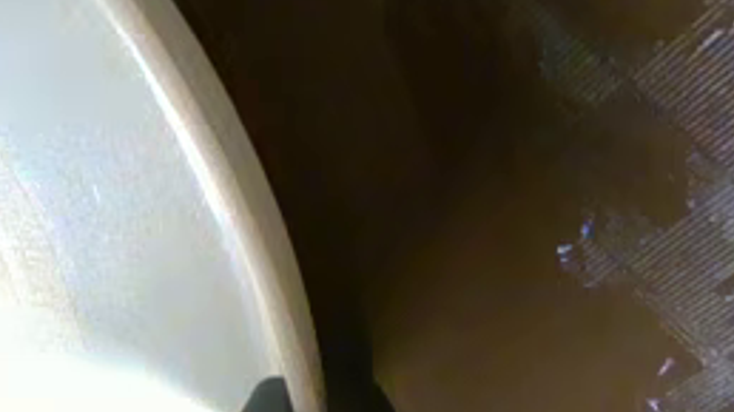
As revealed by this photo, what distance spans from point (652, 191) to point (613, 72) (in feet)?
0.040

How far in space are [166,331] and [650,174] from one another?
5.4 cm

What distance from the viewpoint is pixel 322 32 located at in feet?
0.288

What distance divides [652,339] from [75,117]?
0.063 metres

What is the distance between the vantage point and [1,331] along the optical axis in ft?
0.367

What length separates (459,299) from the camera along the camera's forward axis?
0.097 m

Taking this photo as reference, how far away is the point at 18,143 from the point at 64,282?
1.7 cm

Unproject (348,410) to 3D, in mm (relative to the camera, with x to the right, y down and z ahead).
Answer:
(-2, 18, 87)

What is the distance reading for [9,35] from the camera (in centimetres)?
9.3

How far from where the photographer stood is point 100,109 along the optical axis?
9.4 centimetres

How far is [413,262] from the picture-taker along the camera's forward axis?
3.79 inches

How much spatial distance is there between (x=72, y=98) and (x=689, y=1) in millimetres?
61

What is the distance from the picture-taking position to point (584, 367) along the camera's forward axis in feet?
0.319

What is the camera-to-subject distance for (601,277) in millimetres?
92

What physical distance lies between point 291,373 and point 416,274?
1.6cm

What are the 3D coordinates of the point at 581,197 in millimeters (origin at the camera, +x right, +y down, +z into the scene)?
(20, -1, 89)

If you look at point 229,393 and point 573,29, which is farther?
point 229,393

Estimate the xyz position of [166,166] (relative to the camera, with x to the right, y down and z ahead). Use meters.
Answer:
(-0.021, -0.004, 0.095)

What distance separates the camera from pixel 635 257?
0.090 metres
